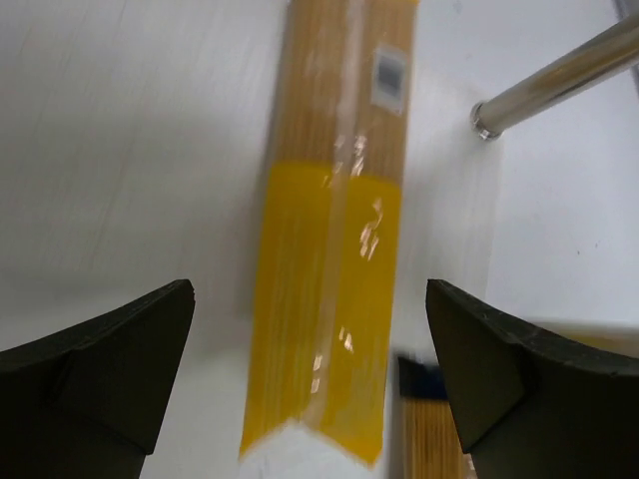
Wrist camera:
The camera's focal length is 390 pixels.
<question>Let me know the depth of the point at x=195, y=152. Reply in plain English.</question>
<answer>About 0.217 m from the camera.</answer>
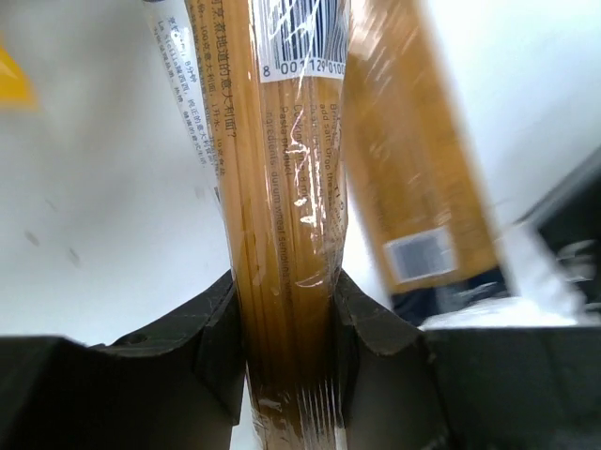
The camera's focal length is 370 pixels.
<question>Let me know the depth of the point at x=23, y=414. Reply in plain English.</question>
<answer>About 0.035 m from the camera.</answer>
